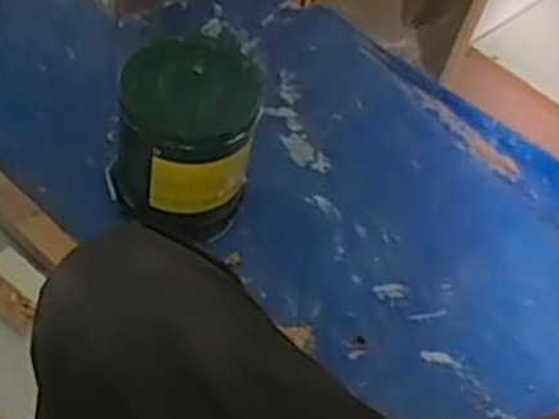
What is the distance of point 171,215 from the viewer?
1.07m

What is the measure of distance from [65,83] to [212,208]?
0.39 metres

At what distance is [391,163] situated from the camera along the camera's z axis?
134.7cm

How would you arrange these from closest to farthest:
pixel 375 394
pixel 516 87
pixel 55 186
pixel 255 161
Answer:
1. pixel 375 394
2. pixel 55 186
3. pixel 255 161
4. pixel 516 87

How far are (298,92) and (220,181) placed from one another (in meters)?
0.44

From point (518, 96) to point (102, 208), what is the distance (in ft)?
2.36

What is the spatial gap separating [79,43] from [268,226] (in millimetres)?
480

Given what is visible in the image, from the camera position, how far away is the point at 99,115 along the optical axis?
1265 millimetres

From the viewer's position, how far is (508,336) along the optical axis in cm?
114.7

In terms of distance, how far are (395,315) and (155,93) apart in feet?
1.44

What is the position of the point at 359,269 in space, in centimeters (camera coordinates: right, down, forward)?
(11.0, 8.4, 116.0)

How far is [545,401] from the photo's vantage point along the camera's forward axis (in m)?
1.09

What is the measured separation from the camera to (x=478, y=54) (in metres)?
1.46

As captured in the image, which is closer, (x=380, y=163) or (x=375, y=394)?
(x=375, y=394)

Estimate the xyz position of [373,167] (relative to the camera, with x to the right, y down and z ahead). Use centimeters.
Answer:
(14.7, -6.6, 133.2)

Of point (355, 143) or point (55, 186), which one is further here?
point (355, 143)

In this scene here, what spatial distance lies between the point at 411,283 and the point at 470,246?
126 millimetres

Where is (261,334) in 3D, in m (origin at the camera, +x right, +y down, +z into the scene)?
(-0.011, 0.077, 0.508)

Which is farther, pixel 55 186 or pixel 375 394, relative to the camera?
pixel 55 186

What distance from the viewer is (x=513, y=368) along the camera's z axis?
111.1cm

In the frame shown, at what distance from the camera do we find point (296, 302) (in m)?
1.09

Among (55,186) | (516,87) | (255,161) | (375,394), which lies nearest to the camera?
(375,394)

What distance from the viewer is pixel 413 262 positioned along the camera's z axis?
1182 millimetres
